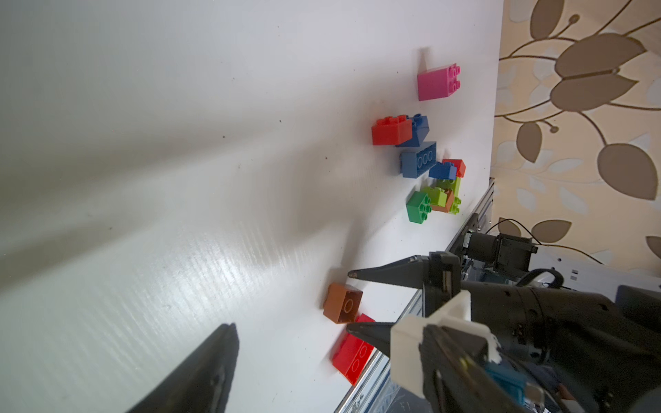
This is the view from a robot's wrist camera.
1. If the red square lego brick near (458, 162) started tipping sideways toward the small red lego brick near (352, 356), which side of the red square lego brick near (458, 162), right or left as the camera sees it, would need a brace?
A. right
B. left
B
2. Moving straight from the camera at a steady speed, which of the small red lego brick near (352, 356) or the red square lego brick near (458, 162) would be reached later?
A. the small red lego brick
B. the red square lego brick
B
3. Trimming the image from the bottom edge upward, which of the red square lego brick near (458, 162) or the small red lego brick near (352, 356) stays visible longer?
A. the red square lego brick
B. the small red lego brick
A
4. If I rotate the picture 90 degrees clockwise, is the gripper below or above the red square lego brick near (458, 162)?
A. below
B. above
B
